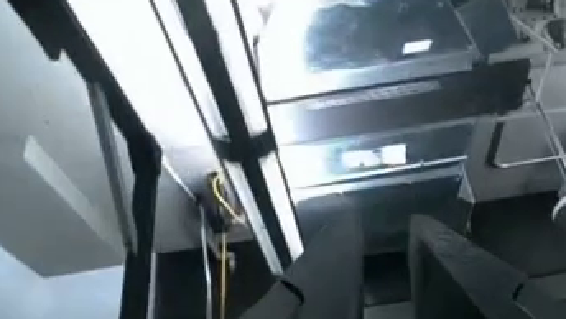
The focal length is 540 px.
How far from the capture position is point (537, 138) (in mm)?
3397

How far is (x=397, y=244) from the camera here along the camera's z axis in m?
3.567

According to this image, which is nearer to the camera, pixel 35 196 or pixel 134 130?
pixel 134 130

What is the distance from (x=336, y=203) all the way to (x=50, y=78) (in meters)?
1.610

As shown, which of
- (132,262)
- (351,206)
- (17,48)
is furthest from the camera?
(351,206)

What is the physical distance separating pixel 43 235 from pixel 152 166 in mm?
2767

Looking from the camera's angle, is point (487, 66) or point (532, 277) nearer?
point (487, 66)

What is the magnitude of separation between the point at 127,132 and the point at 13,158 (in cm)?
226.8

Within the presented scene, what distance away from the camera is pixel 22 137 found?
2.901 m

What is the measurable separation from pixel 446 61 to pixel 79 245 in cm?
265.5

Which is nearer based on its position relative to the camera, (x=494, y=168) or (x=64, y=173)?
(x=64, y=173)

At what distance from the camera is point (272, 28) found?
6.789 ft

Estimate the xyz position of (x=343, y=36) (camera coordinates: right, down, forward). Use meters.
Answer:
(0.244, -0.488, 2.096)

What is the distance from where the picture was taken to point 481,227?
3.808 metres

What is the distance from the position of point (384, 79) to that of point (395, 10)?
35.2 cm

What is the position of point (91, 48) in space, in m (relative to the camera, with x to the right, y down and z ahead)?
(-0.297, -0.175, 0.868)

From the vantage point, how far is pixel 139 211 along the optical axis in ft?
3.369

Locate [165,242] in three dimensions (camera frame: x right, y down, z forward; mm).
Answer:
(-780, 560, 3743)

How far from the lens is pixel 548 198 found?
3.856 meters

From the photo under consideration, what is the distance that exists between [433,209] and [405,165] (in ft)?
1.754

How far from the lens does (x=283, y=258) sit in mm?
2654

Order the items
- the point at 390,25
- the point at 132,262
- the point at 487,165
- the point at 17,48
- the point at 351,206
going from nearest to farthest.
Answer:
1. the point at 132,262
2. the point at 390,25
3. the point at 17,48
4. the point at 351,206
5. the point at 487,165

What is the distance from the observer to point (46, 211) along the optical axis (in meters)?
3.362
